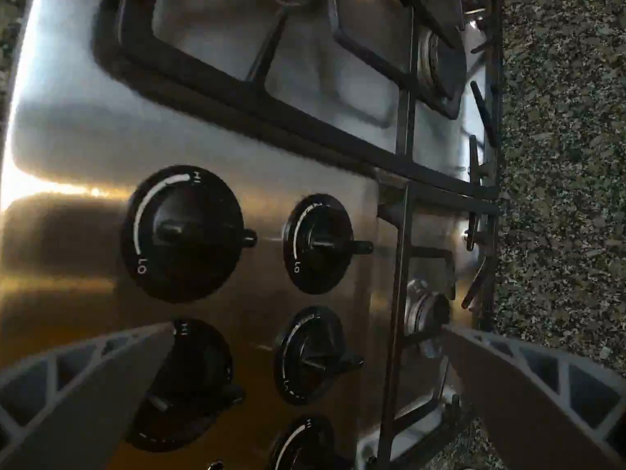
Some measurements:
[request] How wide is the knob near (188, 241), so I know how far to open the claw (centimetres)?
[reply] around 6.7 centimetres
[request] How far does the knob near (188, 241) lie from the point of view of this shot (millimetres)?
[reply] around 191 millimetres
